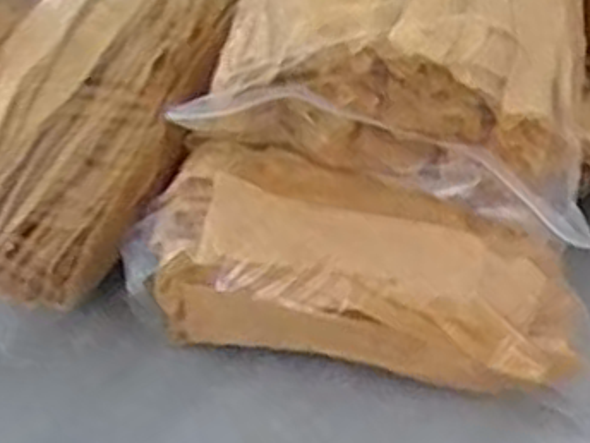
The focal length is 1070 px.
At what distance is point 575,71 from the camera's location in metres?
0.999

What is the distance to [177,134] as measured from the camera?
1089 millimetres

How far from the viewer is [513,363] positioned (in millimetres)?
1001

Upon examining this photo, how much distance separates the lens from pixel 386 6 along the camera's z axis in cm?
96.5

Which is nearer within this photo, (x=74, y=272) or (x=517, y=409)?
(x=517, y=409)

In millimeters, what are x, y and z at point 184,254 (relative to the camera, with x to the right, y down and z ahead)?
(-109, 33, 1069)

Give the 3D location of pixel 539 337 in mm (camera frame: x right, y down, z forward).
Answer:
(233, 111, 1006)

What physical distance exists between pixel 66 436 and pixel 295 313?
0.247 metres

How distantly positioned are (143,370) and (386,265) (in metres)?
0.285

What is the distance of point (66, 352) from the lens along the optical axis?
1.116m

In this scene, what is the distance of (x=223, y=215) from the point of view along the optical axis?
1.075 m

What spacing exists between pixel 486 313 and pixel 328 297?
0.497ft

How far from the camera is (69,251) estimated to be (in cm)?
109.3

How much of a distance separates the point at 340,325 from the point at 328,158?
0.167 m

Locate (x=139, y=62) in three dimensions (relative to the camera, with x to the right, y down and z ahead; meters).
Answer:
(-0.158, -0.162, 1.100)

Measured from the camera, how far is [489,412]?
1.005m

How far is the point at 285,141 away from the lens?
1.069m

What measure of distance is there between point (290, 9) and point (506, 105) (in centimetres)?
21.9

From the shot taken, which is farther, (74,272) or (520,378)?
(74,272)

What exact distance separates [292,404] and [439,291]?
0.184m

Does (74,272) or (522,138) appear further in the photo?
(74,272)
